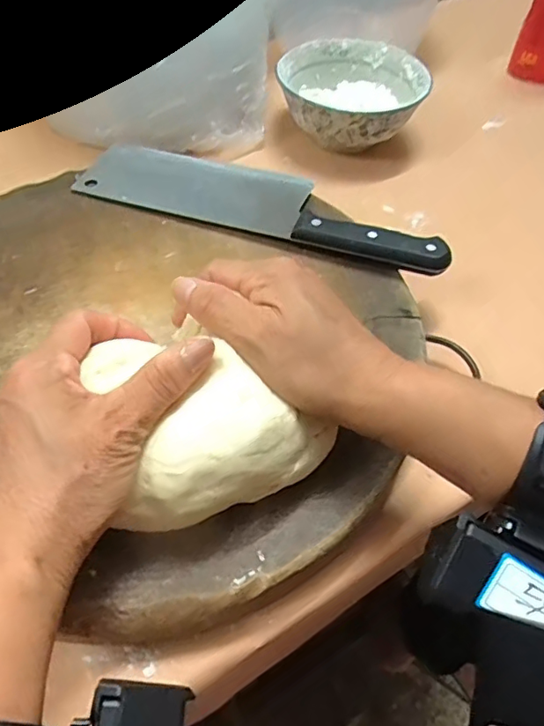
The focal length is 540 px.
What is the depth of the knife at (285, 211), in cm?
41.8
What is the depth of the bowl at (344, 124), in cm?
54.8
